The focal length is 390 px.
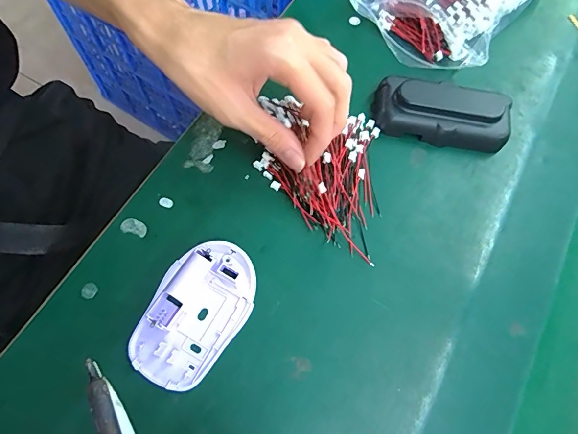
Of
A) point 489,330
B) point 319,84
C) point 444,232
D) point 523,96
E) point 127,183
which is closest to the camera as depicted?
point 319,84

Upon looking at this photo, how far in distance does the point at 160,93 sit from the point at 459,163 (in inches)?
31.20

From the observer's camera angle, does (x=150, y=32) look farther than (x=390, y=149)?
No

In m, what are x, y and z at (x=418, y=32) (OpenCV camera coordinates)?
(0.118, -0.168, 0.359)

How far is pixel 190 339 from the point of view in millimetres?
258

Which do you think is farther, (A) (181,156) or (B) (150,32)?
(A) (181,156)

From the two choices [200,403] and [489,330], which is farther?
[489,330]

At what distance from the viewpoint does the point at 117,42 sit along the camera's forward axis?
2.807 feet

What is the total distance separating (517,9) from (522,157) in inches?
6.05

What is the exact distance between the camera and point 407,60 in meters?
0.357

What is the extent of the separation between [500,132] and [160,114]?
35.17 inches

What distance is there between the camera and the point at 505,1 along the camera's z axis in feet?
1.166

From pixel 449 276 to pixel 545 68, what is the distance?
22.9 cm

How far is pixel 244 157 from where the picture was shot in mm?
315

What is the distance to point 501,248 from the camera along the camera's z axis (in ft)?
0.955

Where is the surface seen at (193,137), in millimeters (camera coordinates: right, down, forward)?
(-77, -64, 319)

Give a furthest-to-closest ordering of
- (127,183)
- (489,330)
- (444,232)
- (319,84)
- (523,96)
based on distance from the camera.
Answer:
(127,183)
(523,96)
(444,232)
(489,330)
(319,84)

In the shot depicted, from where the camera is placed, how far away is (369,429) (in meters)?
0.243

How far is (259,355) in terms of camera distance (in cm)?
25.8

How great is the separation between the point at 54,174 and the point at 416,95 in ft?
1.080

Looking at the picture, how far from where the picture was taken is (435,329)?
0.267 metres

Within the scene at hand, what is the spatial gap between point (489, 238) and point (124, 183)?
0.342m

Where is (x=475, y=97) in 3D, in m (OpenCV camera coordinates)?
(0.149, -0.096, 0.314)
